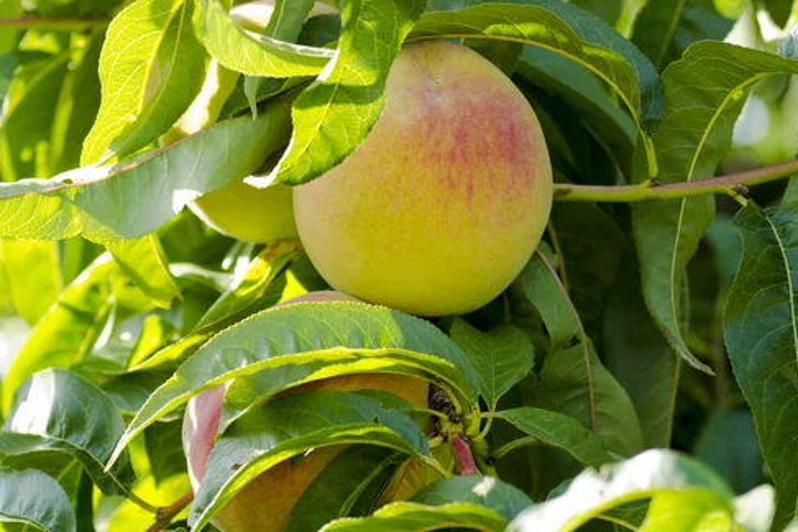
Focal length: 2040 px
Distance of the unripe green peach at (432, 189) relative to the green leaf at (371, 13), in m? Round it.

0.07

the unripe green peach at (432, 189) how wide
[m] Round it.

0.07

